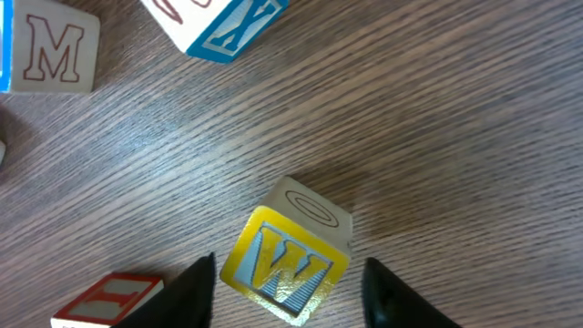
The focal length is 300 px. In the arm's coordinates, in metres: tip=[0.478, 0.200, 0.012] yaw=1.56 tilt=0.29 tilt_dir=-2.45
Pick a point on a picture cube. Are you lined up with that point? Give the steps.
Picture cube: pixel (286, 264)
Going straight down, the gripper lands at: (288, 271)
Offset right in the image ≈ 0.001 m
Offset up in the image ≈ 0.008 m
Image right, in the arm's axes = (cos(yaw), sin(yaw)) = (cos(1.56), sin(1.56)) = (0.011, 1.000)
Image up, in the arm's axes = (-sin(yaw), cos(yaw)) = (-1.000, 0.011)
Move = offset right * image right + offset up * image up = 0.001 * (0.011, 1.000) + 0.008 * (-1.000, 0.011) = (-0.008, 0.001) m
Target = tip + move = (0.478, 0.200) + (-0.008, 0.001) = (0.470, 0.201) m
Length of the move = sqrt((-0.008)^2 + 0.001^2) = 0.008 m
Lined up (within 0.02 m)? 0.008 < 0.02, so yes
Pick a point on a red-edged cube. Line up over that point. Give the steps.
Red-edged cube: pixel (122, 291)
Going straight down, the gripper lands at: (288, 271)
Offset right in the image ≈ -0.075 m
Offset up in the image ≈ -0.026 m
Image right, in the arm's axes = (cos(yaw), sin(yaw)) = (cos(1.56), sin(1.56)) = (0.011, 1.000)
Image up, in the arm's axes = (-sin(yaw), cos(yaw)) = (-1.000, 0.011)
Move = offset right * image right + offset up * image up = -0.075 * (0.011, 1.000) + (-0.026) * (-1.000, 0.011) = (0.025, -0.075) m
Target = tip + move = (0.478, 0.200) + (0.025, -0.075) = (0.503, 0.125) m
Length of the move = sqrt(0.025^2 + (-0.075)^2) = 0.079 m
Lined up already (within 0.02 m)? 0.079 >= 0.02, so no
